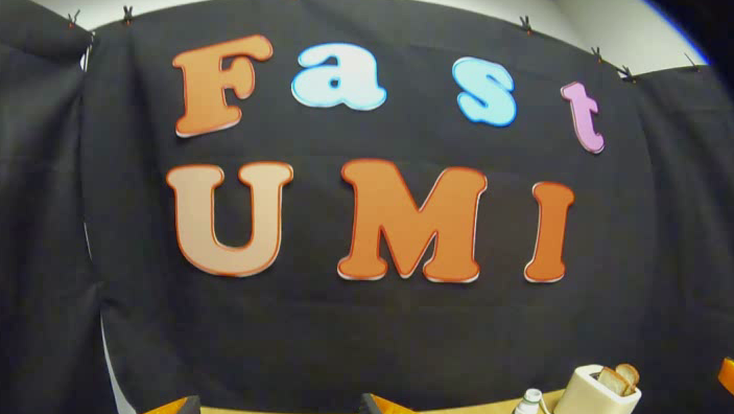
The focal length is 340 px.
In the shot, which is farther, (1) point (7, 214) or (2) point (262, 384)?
(2) point (262, 384)

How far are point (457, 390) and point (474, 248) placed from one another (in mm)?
425

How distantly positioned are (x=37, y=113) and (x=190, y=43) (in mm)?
452

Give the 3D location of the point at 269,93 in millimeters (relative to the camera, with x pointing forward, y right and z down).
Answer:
(739, -212, -316)

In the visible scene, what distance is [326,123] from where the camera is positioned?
0.75 m

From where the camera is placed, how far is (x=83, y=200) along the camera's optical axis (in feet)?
2.14

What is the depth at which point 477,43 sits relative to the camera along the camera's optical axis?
0.84m

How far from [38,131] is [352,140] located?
0.76 metres

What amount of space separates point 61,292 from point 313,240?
2.166ft

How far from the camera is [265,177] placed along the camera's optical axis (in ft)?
2.38

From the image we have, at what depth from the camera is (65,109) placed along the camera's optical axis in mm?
585

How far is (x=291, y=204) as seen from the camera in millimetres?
733

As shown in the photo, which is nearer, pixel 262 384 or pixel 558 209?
pixel 262 384

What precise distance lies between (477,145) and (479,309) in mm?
449

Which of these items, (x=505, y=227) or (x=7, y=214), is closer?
(x=7, y=214)

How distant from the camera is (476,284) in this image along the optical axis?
0.77 m

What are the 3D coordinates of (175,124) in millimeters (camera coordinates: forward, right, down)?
(712, -451, -254)

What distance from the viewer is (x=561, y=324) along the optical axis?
2.618 ft

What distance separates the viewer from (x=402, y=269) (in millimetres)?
744

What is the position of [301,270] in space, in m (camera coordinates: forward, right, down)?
(0.729, -0.147, 0.162)

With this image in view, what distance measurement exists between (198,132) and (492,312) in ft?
2.88
